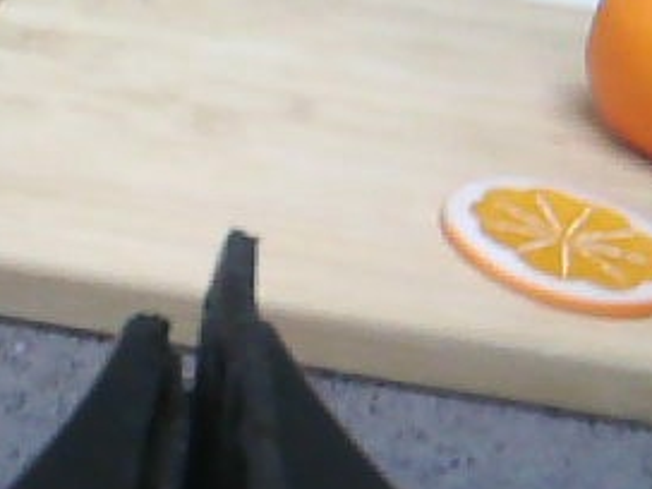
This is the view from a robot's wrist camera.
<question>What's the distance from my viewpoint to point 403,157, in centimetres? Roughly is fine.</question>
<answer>33</answer>
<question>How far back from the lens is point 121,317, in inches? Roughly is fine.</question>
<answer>10</answer>
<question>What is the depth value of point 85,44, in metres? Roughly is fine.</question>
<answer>0.35</answer>
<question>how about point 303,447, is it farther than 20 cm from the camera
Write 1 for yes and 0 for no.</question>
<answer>0</answer>
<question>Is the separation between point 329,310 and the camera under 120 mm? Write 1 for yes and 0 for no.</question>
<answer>0</answer>
